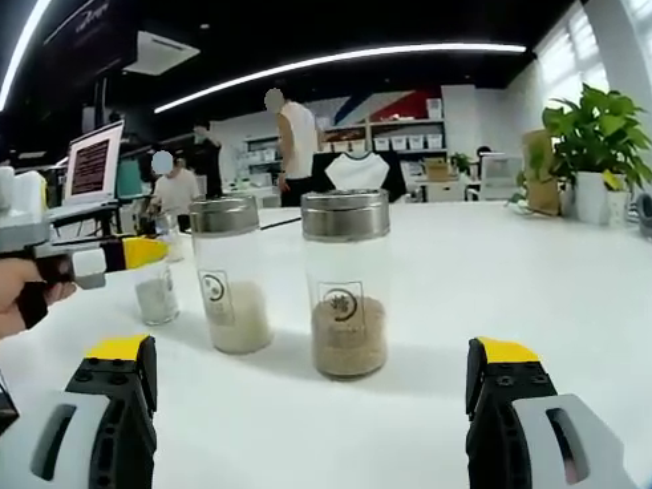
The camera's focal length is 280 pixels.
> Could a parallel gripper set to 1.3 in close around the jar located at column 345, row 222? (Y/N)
N.
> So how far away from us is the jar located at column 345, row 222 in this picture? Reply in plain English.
In camera coordinates, the jar located at column 345, row 222 has a depth of 0.145 m.
